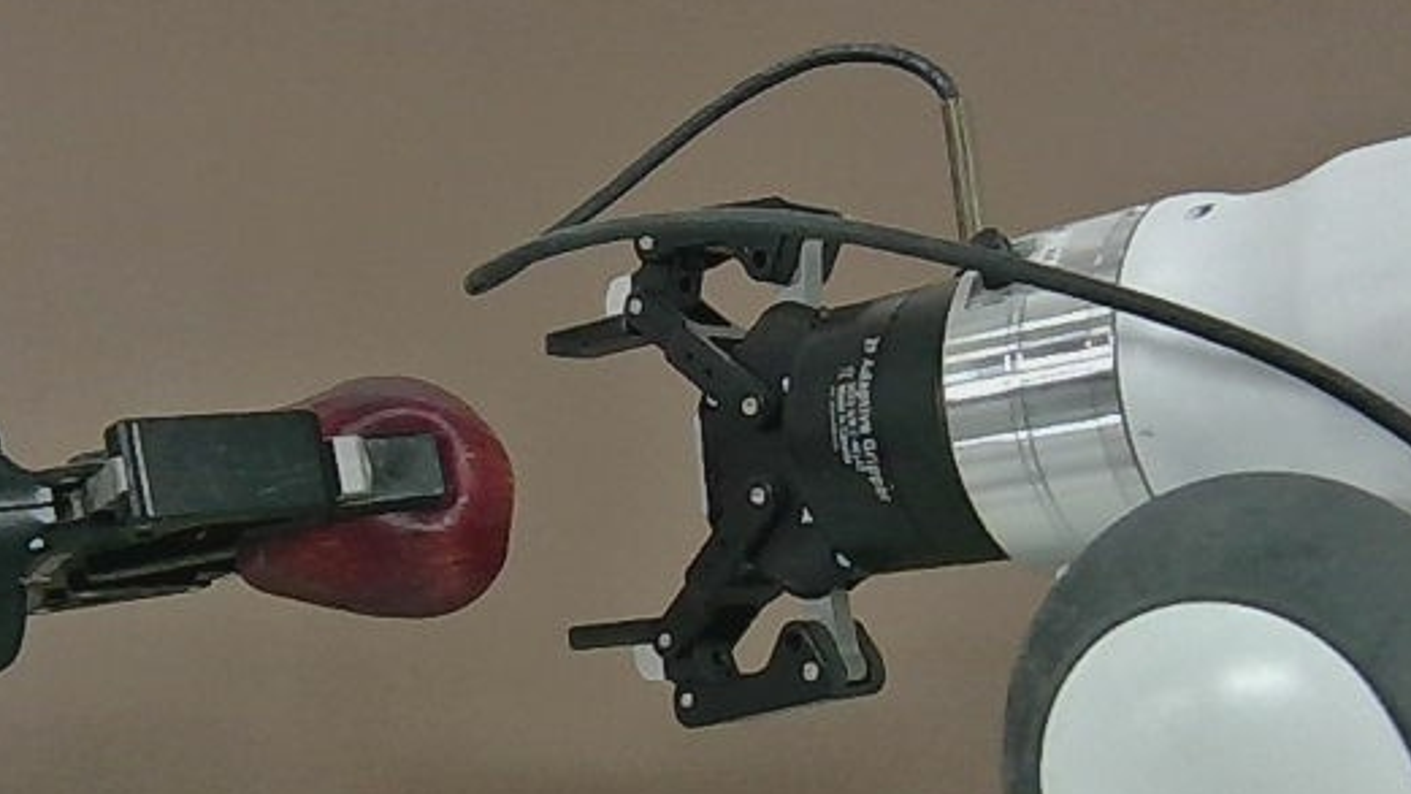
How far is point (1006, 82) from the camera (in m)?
0.921
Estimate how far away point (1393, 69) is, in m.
0.918
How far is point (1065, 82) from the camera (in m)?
0.920
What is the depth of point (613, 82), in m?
0.918
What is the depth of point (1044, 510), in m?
0.442
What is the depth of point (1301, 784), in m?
0.302
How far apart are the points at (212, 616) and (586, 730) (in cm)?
18.5
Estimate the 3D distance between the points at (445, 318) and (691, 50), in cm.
18.3
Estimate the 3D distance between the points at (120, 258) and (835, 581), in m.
0.497
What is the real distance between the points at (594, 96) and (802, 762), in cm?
34.0
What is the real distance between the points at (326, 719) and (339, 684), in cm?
1.8
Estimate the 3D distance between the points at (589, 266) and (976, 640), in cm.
25.8
